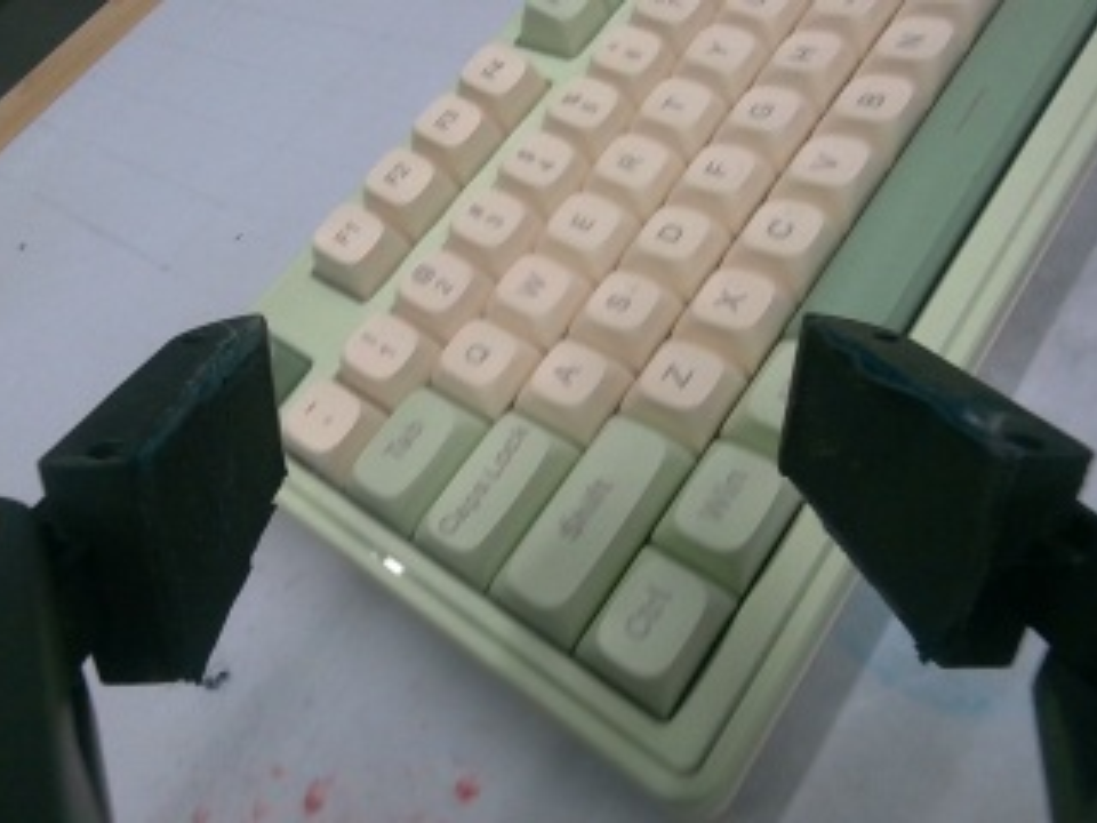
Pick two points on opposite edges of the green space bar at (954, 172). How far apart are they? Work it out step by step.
Real size ~ 1.7 cm
Edge pixels: (910, 144), (988, 195)
Size in pixels = sqrt((988 - 910)**2 + (195 - 144)**2) = 93 px
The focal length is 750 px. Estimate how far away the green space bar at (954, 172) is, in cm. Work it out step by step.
Distance from the camera = focal length * real size / size in pixels = 750 * 1.7 / 93 = 13.7 cm
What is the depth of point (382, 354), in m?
0.155
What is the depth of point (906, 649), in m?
0.130
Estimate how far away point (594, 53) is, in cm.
17.9
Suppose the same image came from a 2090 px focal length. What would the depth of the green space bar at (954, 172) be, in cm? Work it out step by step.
Distance from the camera = focal length * real size / size in pixels = 2090 * 1.7 / 93 = 38.2 cm
